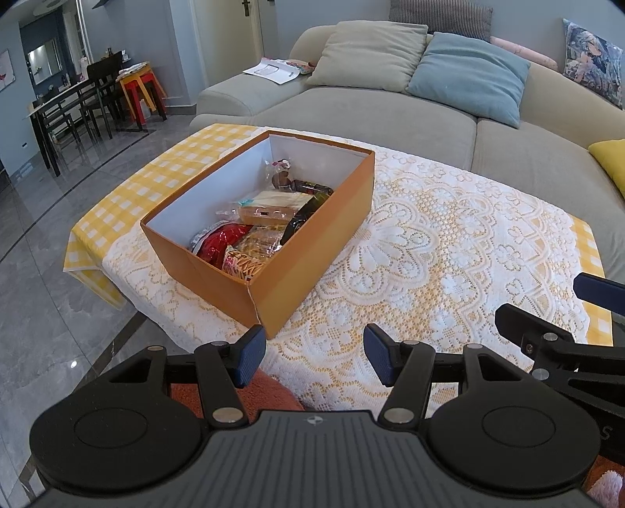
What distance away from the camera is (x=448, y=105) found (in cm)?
84.9

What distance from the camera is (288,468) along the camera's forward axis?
0.045 m

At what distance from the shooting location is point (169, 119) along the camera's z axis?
217.8cm

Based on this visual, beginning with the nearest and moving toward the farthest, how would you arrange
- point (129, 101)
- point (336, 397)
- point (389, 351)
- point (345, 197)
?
point (389, 351) → point (336, 397) → point (345, 197) → point (129, 101)

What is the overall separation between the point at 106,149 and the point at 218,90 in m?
1.889

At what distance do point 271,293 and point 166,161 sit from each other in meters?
0.620

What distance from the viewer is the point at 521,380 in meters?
0.063

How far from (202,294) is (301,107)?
0.760m

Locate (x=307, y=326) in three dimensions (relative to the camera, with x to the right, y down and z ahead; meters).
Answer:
(-0.008, 0.080, 0.352)

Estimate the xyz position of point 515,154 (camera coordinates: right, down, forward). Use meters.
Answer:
(0.563, -0.297, 0.632)

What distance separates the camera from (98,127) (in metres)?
2.423

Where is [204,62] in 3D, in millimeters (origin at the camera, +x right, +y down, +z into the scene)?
(-967, -1753, 2008)

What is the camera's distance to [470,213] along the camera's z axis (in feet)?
1.565

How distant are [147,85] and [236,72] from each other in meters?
0.918

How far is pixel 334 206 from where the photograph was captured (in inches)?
13.88

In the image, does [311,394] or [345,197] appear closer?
[311,394]

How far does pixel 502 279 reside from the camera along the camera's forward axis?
37.5 centimetres

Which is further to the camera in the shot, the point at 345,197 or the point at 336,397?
the point at 345,197

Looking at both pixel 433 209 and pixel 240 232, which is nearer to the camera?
pixel 240 232

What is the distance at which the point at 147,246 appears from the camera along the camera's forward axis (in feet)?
1.548

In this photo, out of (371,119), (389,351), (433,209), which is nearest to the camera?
(389,351)

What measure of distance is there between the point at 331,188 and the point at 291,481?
49.7 cm

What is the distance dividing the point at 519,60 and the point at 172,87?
2.580m
